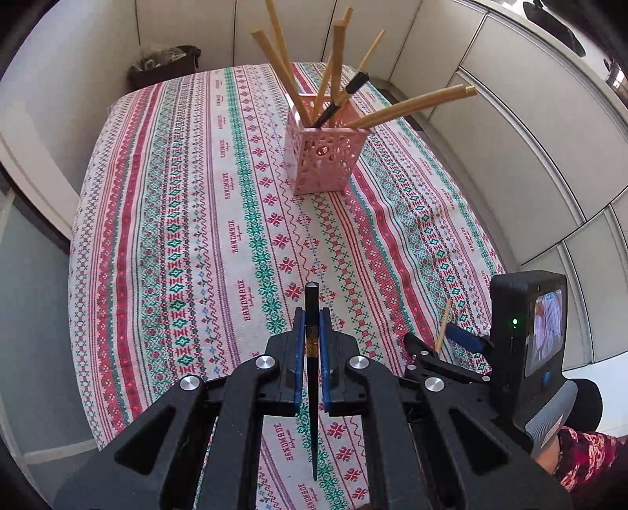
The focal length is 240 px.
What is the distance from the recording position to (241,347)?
201 mm

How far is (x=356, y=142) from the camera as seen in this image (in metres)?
0.22

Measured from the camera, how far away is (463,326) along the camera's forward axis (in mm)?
246

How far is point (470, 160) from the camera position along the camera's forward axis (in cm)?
74.1

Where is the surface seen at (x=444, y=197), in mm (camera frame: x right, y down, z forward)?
(201, -92, 326)

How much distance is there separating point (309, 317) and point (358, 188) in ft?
0.77

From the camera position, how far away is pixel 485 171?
68.9cm

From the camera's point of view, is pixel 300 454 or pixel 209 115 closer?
pixel 300 454

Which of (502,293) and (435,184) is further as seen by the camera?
(435,184)

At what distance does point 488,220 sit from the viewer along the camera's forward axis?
740mm

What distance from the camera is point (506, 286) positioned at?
0.10 meters

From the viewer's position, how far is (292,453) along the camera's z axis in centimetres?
16.5

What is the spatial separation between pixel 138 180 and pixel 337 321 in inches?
12.09

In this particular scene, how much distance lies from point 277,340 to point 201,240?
7.27 inches

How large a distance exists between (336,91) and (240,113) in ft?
0.83

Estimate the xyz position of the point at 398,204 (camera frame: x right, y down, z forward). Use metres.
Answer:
(0.111, -0.069, 0.300)

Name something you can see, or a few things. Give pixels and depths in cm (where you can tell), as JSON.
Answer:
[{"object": "black chopstick", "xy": [312, 377], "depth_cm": 10.8}, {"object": "pink lattice holder", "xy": [324, 157], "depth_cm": 23.3}, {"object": "patterned sleeve", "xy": [585, 463]}, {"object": "dark bin", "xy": [165, 67]}, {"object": "wooden chopstick", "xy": [444, 326], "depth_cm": 24.2}, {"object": "patterned tablecloth", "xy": [177, 243], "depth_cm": 23.2}]

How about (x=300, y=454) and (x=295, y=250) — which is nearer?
(x=300, y=454)
